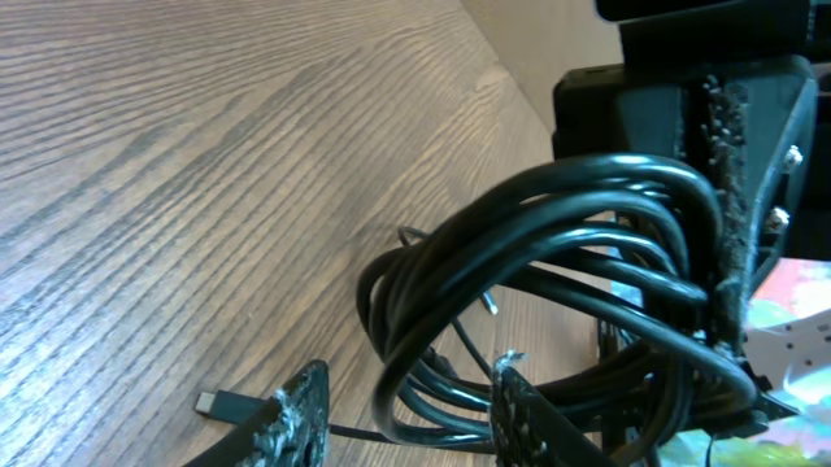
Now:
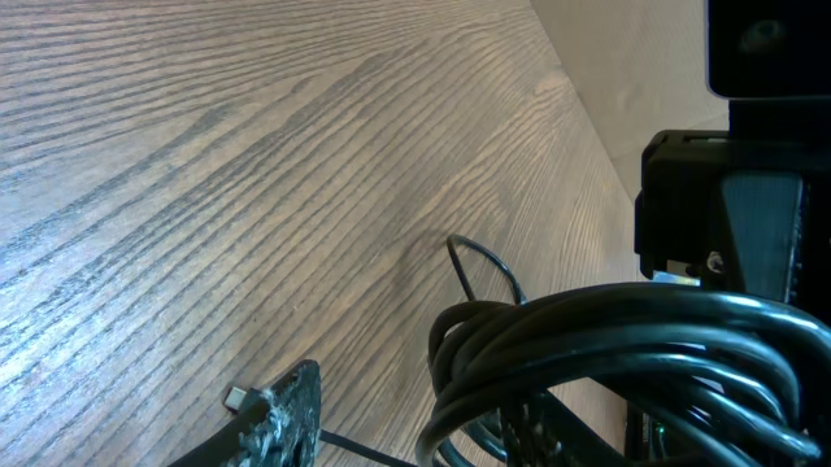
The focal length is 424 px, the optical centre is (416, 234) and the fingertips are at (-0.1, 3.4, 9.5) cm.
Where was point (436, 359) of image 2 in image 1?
[371, 322]
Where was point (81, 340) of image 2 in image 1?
[25, 369]
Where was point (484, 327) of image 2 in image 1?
[402, 270]
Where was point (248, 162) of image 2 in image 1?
[187, 180]
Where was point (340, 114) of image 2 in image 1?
[278, 126]
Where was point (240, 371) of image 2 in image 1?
[199, 382]
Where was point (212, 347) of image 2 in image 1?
[167, 361]
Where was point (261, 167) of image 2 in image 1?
[201, 184]
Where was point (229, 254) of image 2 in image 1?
[175, 271]
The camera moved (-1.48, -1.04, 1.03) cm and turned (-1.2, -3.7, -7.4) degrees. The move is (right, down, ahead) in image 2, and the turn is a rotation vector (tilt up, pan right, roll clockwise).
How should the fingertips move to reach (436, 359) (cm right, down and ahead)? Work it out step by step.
Match in image 1: (371, 322)
Lens distortion: small
Without the rotation = (371, 322) rotated by (1.2, 3.7, 7.4) degrees = (388, 308)
Parallax in y = 308 - 359 = -51 px
Pixels from centre = 308 - 234 = 74 px
Depth = (focal length × move down - pixels from centre × move ahead) / parallax = (424 × (-1.04) - 74 × 1.03) / (-51) = (-440.96 - 76.22) / (-51) = -517.18 / (-51) = 10.1 cm
Right of the camera = (x - centre x) × depth / focal length = (436 - 416) × 10.1 / 424 = 0.5 cm
Down from the camera = (y - centre y) × depth / focal length = (359 - 234) × 10.1 / 424 = 3.0 cm
From the fingertips = (right, down, depth) - fingertips = (0.5, 3.0, 10.1) - (-0.1, 3.4, 9.5) = (0.6, -0.4, 0.6) cm
Is that point where the fingertips would close? maybe
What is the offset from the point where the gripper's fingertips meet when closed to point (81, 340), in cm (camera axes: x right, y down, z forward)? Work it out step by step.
Match in image 1: (25, 369)
Lens distortion: small
Without the rotation = (25, 369) rotated by (1.2, 3.7, 7.4) degrees = (62, 306)
Parallax in y = 306 - 340 = -34 px
Pixels from centre = 306 - 234 = 72 px
Depth = (focal length × move down - pixels from centre × move ahead) / parallax = (424 × (-1.04) - 72 × 1.03) / (-34) = (-440.96 - 74.16) / (-34) = -515.12 / (-34) = 15.2 cm
Right of the camera ≈ -12.2 cm
Down from the camera ≈ 3.8 cm
From the fingertips = (right, down, depth) - fingertips = (-12.2, 3.8, 15.2) - (-0.1, 3.4, 9.5) = (-12.1, 0.4, 5.7) cm
Is that point where the fingertips would close? no
